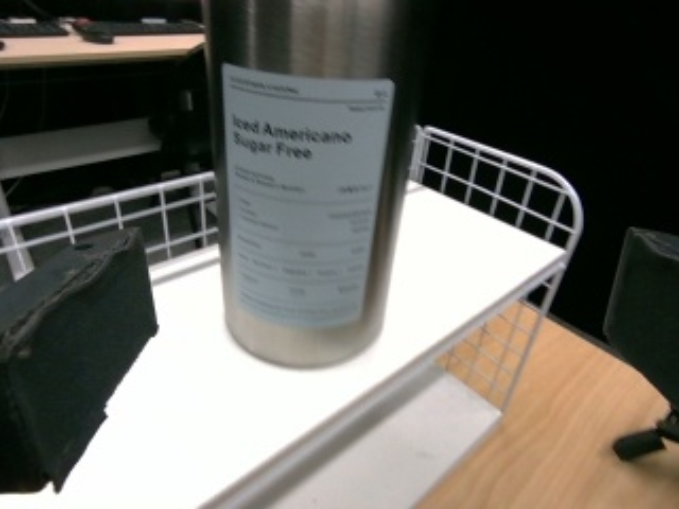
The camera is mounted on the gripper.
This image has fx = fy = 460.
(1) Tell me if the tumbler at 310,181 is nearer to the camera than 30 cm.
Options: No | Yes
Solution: Yes
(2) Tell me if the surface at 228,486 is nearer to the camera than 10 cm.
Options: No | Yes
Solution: No
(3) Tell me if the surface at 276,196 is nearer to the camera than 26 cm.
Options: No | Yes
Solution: Yes
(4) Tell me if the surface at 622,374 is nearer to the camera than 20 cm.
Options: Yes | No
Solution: No
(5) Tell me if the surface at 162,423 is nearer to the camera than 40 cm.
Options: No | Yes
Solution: Yes
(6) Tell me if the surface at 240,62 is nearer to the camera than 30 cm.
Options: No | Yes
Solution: Yes
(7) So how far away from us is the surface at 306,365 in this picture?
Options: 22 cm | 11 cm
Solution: 22 cm
